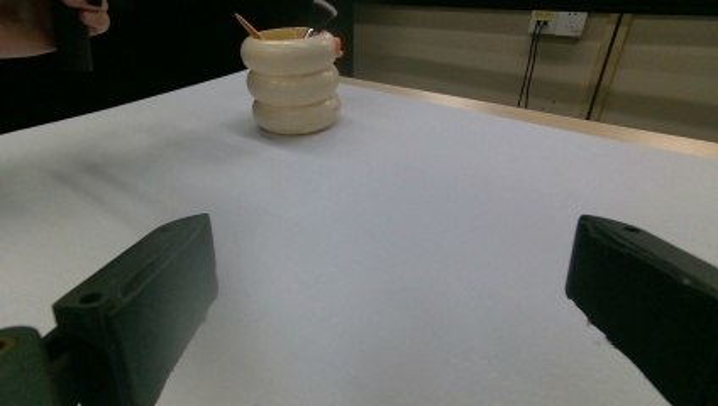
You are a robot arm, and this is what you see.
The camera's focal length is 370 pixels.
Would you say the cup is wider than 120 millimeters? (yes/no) No
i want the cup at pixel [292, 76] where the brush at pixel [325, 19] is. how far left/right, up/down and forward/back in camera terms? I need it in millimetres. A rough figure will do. 32 to the right, 70 up, 24 forward
